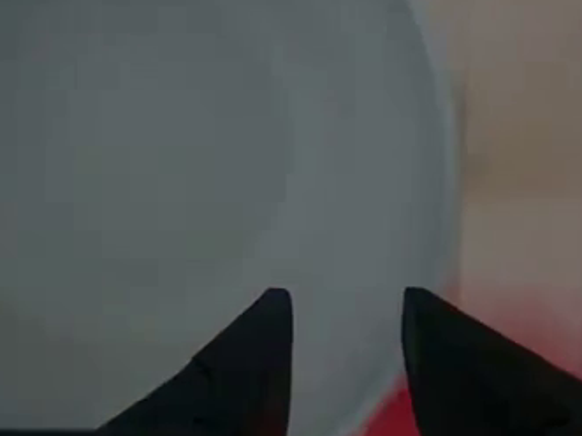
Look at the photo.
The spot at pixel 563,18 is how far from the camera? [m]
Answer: 0.167 metres
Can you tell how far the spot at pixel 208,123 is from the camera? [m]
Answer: 0.180 metres
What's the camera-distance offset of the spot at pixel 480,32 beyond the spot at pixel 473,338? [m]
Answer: 0.088 metres
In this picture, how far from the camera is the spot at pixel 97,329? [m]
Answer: 0.196 metres
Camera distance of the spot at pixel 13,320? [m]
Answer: 0.177 metres
